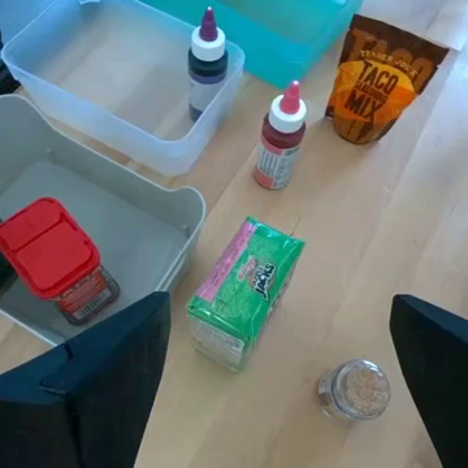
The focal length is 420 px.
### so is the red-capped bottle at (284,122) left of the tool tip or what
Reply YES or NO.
NO

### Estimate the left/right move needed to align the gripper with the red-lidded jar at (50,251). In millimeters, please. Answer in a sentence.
Taken left-right from the claw, the red-lidded jar at (50,251) is located 133 millimeters to the left.

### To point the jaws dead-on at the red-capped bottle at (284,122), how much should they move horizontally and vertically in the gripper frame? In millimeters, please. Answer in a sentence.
The sideways and vertical offset from the gripper's axis to the red-capped bottle at (284,122) is 22 millimeters to the right and 29 millimeters up.

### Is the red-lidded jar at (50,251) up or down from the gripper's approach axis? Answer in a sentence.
In the tool frame, the vertical direction toward the red-lidded jar at (50,251) is down.

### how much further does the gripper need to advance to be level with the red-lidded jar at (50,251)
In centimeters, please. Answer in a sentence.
In the gripper's forward direction, the gap from the tips to the red-lidded jar at (50,251) measures 15.4 centimeters.

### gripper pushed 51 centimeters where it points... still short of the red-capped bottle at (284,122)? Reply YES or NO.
NO

